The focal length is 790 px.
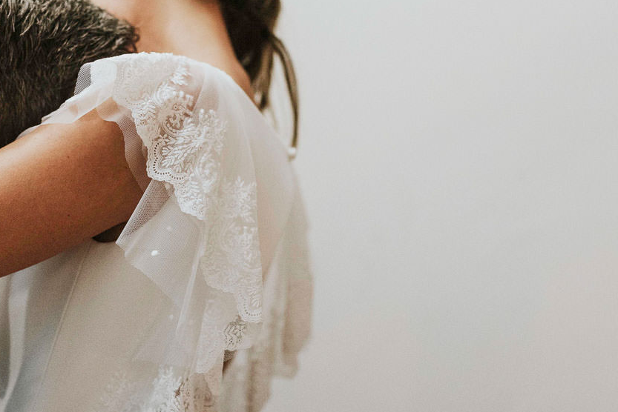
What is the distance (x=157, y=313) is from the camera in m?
0.87

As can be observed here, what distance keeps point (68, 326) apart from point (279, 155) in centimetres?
33

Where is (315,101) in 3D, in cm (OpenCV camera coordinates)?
(1, -21, 161)

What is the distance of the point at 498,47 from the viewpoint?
146 centimetres

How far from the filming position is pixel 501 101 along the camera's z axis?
4.81 feet

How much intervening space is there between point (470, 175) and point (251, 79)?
0.44 meters

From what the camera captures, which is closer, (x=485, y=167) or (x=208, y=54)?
(x=208, y=54)

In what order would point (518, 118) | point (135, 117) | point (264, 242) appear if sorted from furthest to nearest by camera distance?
point (518, 118), point (264, 242), point (135, 117)

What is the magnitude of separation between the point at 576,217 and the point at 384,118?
0.38 m

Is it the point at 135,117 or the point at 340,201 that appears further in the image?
the point at 340,201

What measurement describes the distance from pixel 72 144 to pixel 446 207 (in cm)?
88

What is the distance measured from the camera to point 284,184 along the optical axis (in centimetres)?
102

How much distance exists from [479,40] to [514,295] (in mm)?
458

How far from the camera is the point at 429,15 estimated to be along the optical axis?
1.51 m

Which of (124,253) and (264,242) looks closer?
(124,253)

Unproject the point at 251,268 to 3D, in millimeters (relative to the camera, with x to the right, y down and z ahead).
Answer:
(-64, 68, 861)

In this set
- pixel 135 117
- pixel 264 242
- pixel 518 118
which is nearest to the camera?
pixel 135 117

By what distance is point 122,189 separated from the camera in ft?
2.66

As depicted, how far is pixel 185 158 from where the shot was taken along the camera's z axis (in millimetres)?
791

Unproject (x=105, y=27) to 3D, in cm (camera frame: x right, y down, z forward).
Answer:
(-23, -20, 88)

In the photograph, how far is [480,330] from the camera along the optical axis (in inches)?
58.3

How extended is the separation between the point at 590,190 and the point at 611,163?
0.18 ft

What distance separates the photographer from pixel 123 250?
828mm
